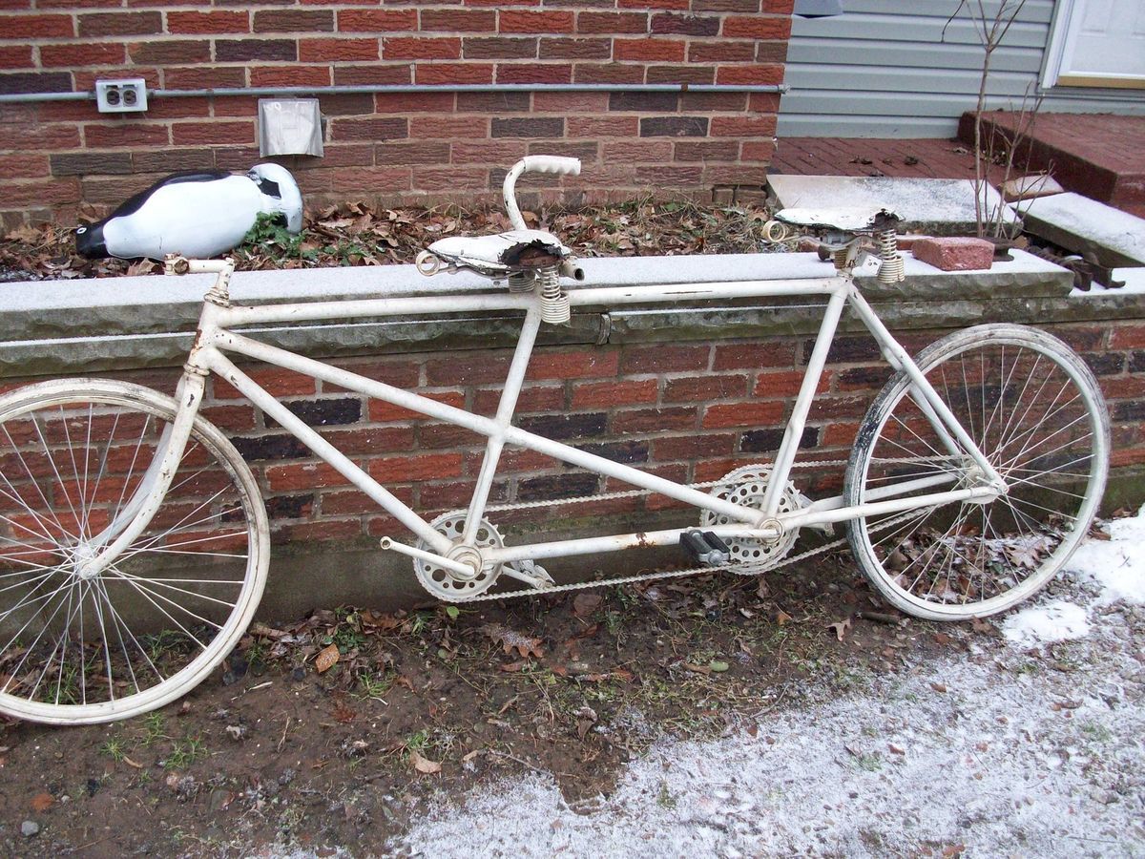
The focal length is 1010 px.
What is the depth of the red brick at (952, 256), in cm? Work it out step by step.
Edges: (911, 252), (994, 252)
Actual span ≈ 24.3 cm
Span in pixels = 994 − 911 = 83 px
Distance from the camera = focal length × actual span ÷ span in pixels = 1010 × 24.3 ÷ 83 = 295.7 cm
